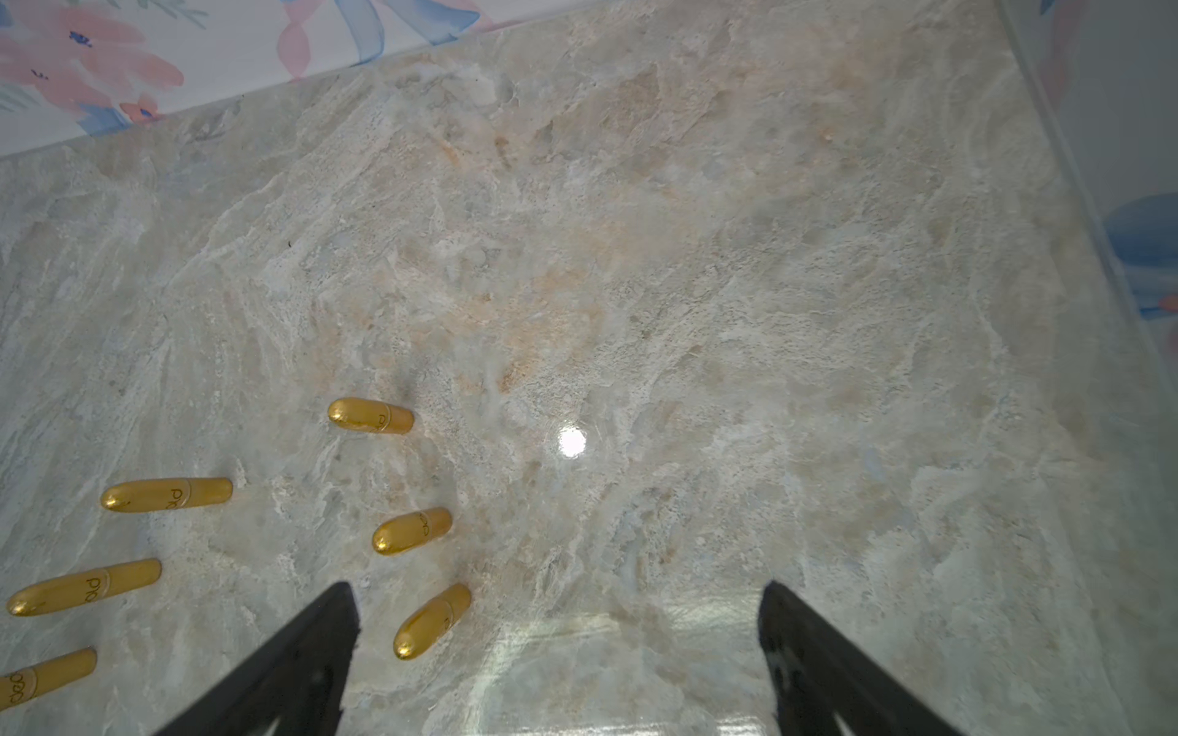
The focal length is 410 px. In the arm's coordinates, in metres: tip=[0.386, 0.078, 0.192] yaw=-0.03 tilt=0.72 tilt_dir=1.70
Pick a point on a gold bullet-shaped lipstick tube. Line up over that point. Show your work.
Gold bullet-shaped lipstick tube: pixel (80, 589)
Where the gripper would land: (603, 522)
Offset right in the image: about -0.332 m
Offset up in the image: about -0.042 m
Image right, in the arm's axes = (cos(yaw), sin(yaw)) = (cos(-0.03), sin(-0.03)) = (1.000, -0.030)
Image up, in the arm's axes = (-sin(yaw), cos(yaw)) = (0.030, 1.000)
Move = offset right * image right + offset up * image up = -0.332 * (1.000, -0.030) + (-0.042) * (0.030, 1.000) = (-0.333, -0.032) m
New position = tip + move = (0.386, 0.078) + (-0.333, -0.032) = (0.053, 0.046) m
Length of the move = sqrt((-0.333)^2 + (-0.032)^2) = 0.335 m
Lined up before the move (within 0.02 m)? 0.335 >= 0.02, so no
